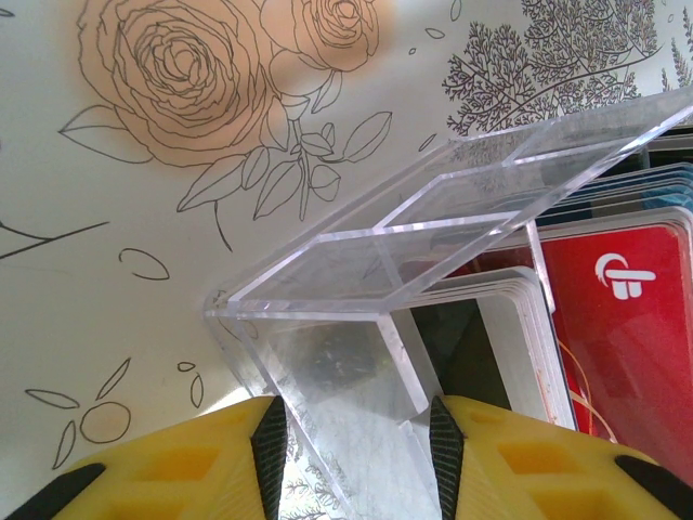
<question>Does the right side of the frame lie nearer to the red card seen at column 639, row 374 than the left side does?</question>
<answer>Yes</answer>
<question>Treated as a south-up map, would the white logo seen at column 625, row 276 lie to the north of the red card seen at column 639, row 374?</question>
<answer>No</answer>
